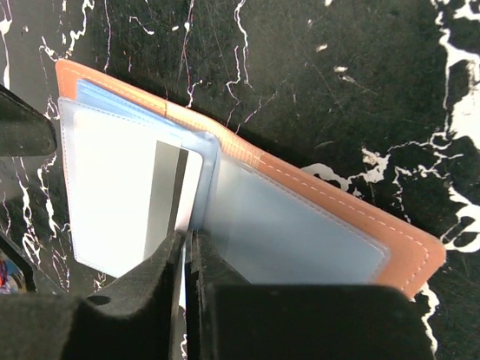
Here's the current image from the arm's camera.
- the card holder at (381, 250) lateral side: right
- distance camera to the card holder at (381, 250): 9.9 centimeters
